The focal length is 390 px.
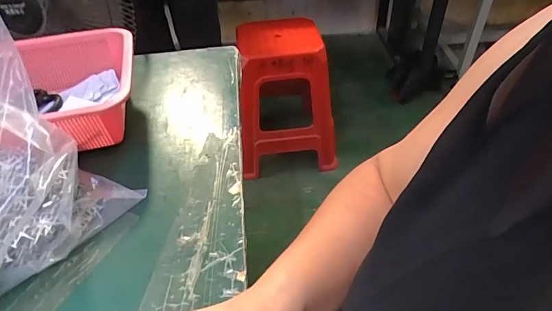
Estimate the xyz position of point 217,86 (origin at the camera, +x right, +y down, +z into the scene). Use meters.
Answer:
(-0.091, -0.108, 0.608)

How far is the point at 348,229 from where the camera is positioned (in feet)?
1.045

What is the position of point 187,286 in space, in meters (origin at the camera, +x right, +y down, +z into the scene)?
(-0.081, 0.120, 0.356)

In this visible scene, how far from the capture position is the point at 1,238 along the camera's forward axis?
14.24 inches

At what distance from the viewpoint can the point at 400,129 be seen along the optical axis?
1827 mm

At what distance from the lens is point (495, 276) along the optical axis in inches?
6.78

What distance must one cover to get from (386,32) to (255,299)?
8.765 ft

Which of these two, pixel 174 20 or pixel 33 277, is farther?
pixel 174 20

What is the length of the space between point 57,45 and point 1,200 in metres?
0.304

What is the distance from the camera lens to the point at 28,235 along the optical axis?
0.372 meters

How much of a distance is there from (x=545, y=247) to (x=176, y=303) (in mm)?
286

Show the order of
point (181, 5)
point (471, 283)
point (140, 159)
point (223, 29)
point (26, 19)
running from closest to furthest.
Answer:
1. point (471, 283)
2. point (140, 159)
3. point (26, 19)
4. point (181, 5)
5. point (223, 29)

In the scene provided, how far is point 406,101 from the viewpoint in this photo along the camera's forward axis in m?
1.873

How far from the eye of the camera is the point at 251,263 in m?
1.170

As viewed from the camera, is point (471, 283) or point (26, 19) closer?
point (471, 283)

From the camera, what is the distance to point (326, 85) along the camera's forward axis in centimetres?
136.7

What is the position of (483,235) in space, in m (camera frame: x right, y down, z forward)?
(0.100, 0.039, 0.187)

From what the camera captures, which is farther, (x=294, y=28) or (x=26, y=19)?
(x=294, y=28)

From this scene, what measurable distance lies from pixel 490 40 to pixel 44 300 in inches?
86.86

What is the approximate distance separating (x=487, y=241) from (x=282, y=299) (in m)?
0.131

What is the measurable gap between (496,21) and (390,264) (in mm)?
2549

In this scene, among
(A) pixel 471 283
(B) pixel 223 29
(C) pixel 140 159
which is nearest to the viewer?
(A) pixel 471 283

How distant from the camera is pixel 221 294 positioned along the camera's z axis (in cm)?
35.2
